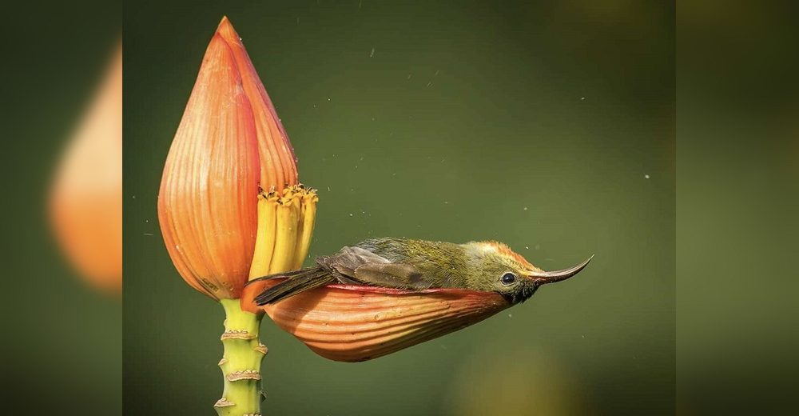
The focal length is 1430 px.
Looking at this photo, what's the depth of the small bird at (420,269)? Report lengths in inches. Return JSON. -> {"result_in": 18.8}
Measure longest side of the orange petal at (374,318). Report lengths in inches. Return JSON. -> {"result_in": 3.5}
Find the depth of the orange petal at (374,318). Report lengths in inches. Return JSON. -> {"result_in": 18.6}
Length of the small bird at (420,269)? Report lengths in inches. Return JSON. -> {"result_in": 4.4}
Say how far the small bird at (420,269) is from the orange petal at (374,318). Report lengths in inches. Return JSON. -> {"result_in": 0.9}
